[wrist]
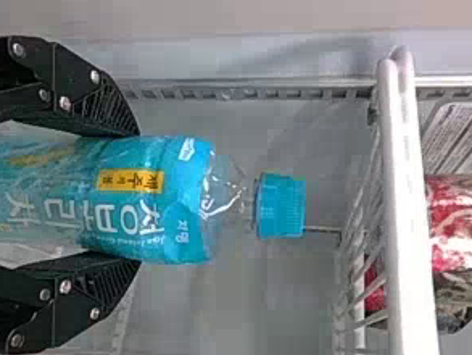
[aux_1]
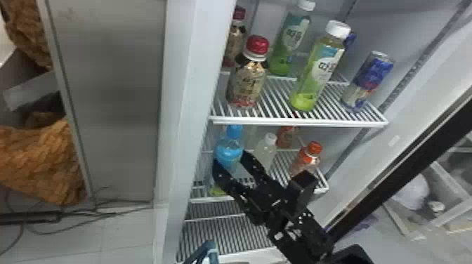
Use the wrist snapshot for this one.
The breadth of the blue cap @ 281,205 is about 1.0 inches.
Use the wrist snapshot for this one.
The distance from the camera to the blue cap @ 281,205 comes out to 6.9 inches.
